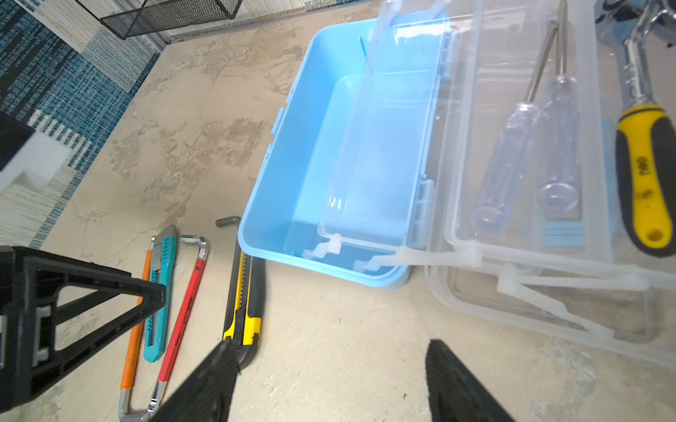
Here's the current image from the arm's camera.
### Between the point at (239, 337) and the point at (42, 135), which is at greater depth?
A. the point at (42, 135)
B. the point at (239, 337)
B

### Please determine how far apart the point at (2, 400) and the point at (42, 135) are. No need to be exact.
5 in.

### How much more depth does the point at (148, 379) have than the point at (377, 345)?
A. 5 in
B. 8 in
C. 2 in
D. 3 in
D

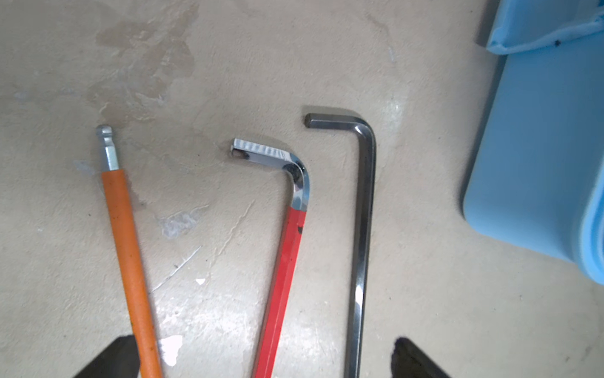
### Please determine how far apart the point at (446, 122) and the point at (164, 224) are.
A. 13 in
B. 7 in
B

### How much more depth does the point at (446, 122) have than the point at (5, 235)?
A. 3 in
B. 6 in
A

